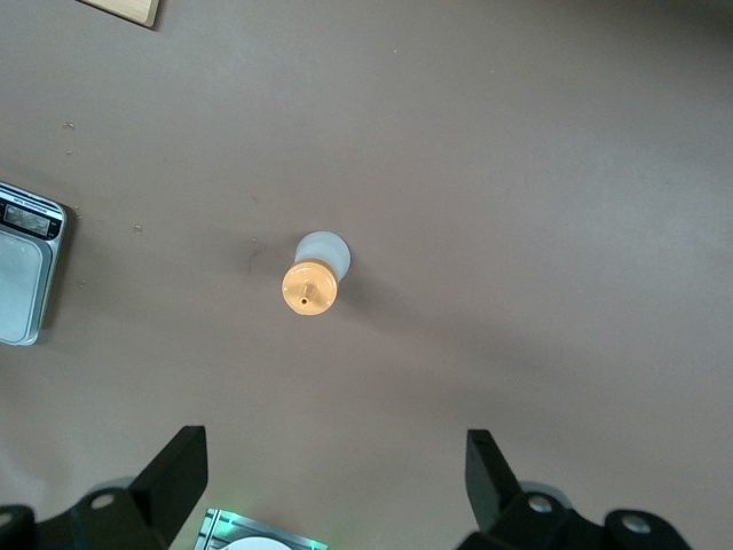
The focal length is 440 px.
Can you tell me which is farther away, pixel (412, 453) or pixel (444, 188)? Pixel (412, 453)
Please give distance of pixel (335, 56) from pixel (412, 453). 544 mm
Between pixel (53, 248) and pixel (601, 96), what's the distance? 711 mm
